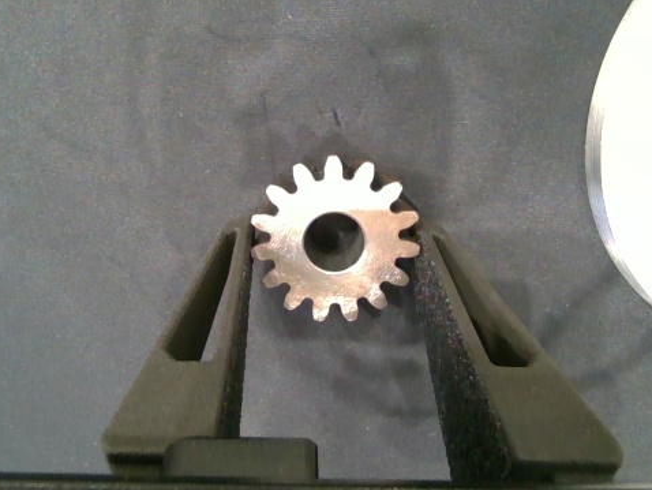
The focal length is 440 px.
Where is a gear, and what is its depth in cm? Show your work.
Position in the image: (334, 246)
Edge pixels: (332, 156), (338, 304)
Size in pixels = √((338 − 332)² + (304 − 156)²) = 148 px
True size ≈ 3.9 cm
Distance = focal length × true size ÷ size in pixels = 440 × 3.9 ÷ 148 = 11.6 cm
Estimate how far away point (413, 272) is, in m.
0.126
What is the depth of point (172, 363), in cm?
7.5
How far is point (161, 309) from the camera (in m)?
0.142
